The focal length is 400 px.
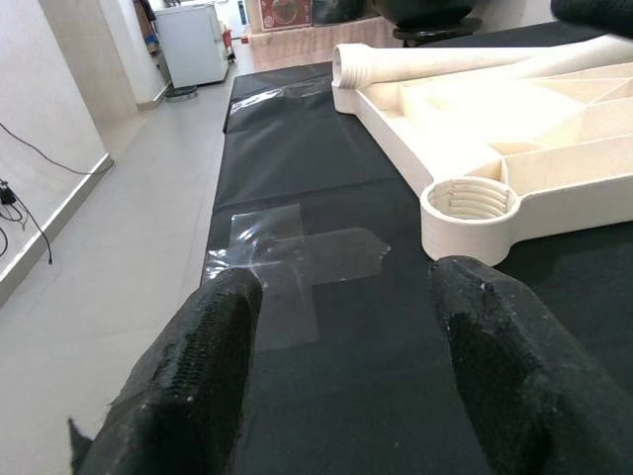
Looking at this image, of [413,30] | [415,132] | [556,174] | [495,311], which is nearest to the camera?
[495,311]

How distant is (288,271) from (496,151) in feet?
0.571

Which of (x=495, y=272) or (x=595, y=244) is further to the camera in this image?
(x=595, y=244)

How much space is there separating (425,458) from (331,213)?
20.2cm

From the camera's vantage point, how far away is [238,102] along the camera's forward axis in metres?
0.620

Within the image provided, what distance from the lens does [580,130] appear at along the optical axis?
319 mm

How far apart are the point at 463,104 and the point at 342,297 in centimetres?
28.0

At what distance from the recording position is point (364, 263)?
275 mm

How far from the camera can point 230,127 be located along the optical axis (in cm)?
53.0

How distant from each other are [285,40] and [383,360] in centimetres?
129.6

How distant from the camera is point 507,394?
0.065 metres

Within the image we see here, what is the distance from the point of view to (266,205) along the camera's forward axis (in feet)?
1.173

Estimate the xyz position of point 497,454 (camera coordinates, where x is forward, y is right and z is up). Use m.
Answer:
(0.070, 0.031, -0.038)

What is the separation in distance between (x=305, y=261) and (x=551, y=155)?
19.1 cm

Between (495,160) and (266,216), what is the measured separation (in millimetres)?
183

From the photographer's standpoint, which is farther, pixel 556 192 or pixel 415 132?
pixel 415 132

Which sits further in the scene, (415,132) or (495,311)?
(415,132)

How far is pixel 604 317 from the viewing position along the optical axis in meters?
0.216

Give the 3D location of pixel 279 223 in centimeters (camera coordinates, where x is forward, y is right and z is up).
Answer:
(33.1, -3.3, 1.2)

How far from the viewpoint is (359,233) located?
304 millimetres

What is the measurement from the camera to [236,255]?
0.304 m

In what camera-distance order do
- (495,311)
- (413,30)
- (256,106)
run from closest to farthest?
(495,311)
(256,106)
(413,30)

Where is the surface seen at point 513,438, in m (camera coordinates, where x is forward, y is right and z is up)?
(0.065, 0.032, -0.033)
